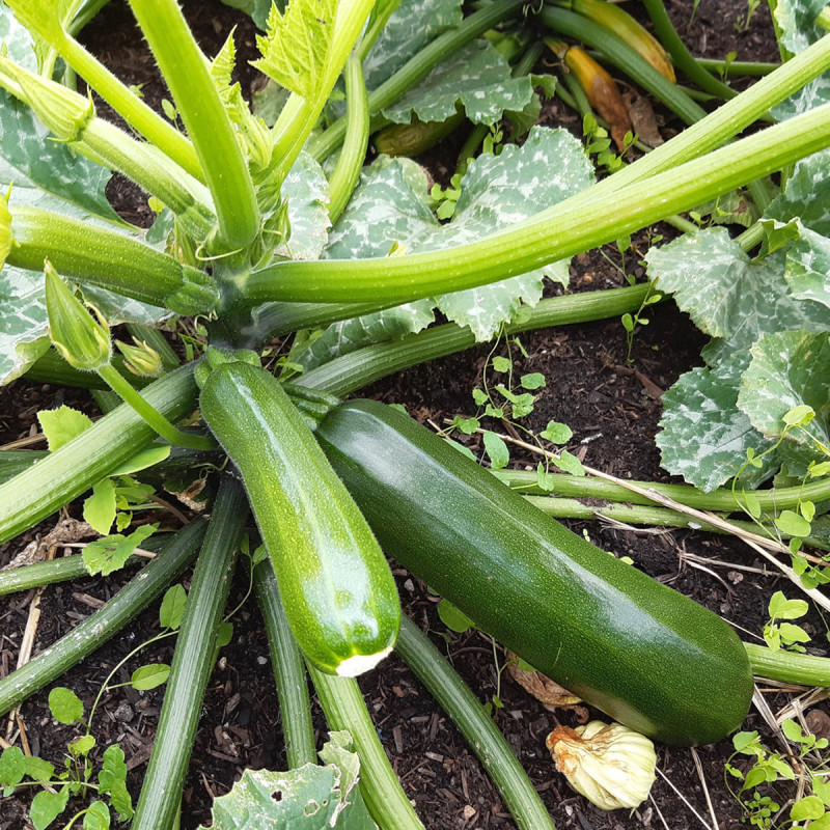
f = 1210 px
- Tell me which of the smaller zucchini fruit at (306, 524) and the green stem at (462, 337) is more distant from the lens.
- The green stem
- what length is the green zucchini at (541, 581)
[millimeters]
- ~264 mm
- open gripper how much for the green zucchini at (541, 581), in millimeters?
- ~67 mm
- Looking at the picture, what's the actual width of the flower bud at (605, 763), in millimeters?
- ~44 mm
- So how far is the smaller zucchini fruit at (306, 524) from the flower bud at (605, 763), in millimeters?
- ~235 mm
